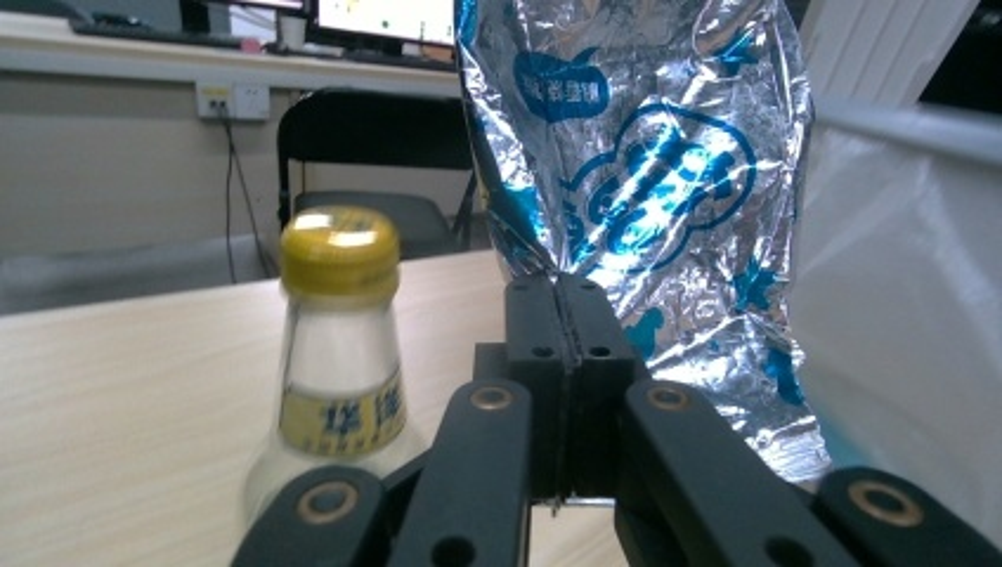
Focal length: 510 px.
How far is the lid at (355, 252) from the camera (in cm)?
11.9
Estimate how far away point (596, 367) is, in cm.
8.0
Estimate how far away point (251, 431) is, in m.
0.336
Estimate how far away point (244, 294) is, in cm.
48.5
